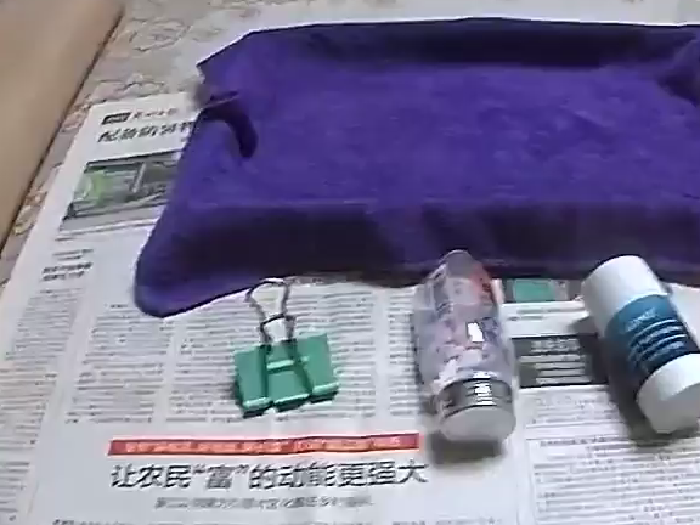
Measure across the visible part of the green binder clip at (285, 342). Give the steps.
True size ≈ 3.6 cm
Edges: (238, 353), (322, 335)
Size in the image = sqrt((322 - 238)^2 + (353 - 335)^2) = 86 px
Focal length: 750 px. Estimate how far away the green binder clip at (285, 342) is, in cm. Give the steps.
Distance = focal length * true size / size in the image = 750 * 3.6 / 86 = 31.4 cm
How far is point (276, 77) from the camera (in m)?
0.475
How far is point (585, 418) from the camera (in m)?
0.299
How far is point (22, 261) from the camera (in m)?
0.403
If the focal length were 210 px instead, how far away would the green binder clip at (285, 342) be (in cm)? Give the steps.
Distance = focal length * true size / size in the image = 210 * 3.6 / 86 = 8.8 cm
